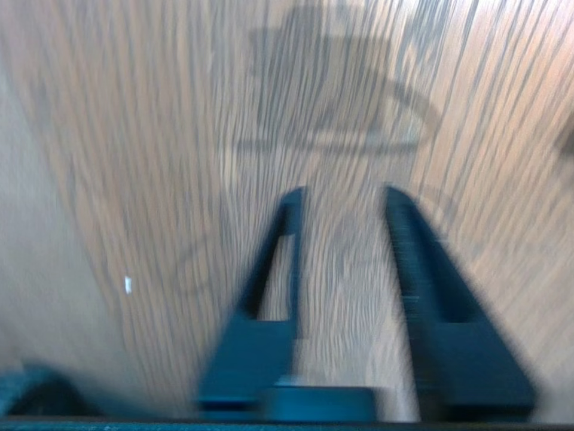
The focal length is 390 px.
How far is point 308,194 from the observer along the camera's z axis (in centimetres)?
26.1

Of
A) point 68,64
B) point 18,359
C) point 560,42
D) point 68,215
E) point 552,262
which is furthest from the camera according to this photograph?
point 18,359

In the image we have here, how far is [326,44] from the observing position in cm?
20.3

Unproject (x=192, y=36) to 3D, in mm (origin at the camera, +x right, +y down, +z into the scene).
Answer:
(-51, -97, 210)

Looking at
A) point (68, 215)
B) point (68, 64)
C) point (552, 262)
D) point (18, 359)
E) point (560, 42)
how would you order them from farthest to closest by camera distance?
point (18, 359) → point (68, 215) → point (552, 262) → point (68, 64) → point (560, 42)

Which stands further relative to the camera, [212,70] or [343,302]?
[343,302]

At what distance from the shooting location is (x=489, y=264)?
0.907ft

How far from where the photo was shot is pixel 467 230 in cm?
26.1

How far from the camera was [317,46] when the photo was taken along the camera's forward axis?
0.671ft

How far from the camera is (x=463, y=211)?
0.25 metres

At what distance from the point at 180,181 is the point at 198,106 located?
0.189 ft

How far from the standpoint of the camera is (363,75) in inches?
8.26

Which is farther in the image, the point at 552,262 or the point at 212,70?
the point at 552,262

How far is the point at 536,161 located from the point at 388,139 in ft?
0.31

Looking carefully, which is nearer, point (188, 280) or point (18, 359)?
point (188, 280)

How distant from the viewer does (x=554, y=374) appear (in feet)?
1.14

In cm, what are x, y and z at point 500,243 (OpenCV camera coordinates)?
(15.3, 2.0, 26.4)

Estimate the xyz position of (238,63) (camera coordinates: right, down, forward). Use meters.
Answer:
(-0.027, -0.085, 0.216)

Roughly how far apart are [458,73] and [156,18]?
6.51 inches

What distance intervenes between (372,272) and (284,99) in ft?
0.49

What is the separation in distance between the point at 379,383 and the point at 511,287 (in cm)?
17.0

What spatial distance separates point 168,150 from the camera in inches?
10.04

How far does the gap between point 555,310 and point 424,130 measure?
8.05 inches
